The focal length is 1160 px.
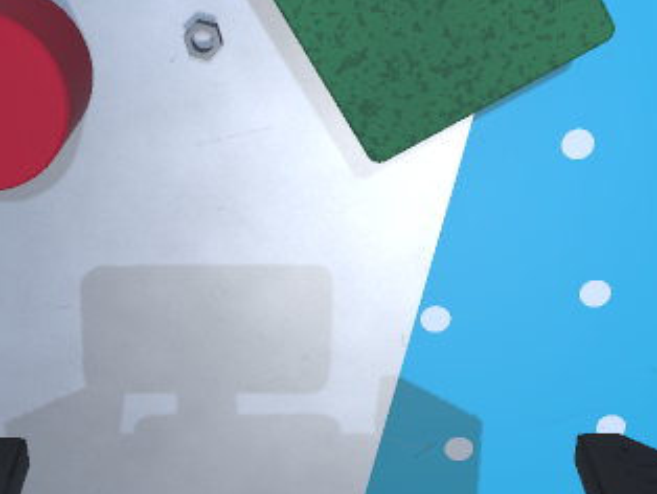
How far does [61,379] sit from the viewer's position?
37.4cm

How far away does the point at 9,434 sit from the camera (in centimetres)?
38.3

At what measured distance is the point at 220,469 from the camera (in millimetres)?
387

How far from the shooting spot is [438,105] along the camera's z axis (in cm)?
29.4

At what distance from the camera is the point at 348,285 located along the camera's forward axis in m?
0.358

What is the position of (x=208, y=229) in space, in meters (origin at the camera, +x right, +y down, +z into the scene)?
(-0.037, -0.005, 0.351)

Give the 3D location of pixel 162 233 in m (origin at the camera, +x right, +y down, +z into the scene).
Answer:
(-0.051, -0.004, 0.352)

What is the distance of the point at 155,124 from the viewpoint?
0.338 meters

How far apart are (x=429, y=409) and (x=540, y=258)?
0.062 m

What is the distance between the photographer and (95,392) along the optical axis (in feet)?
1.232

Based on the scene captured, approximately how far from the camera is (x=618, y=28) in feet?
1.070

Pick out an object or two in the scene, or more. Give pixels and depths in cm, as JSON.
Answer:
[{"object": "nut", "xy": [204, 51], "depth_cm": 32.5}]

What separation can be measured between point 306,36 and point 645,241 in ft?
0.424
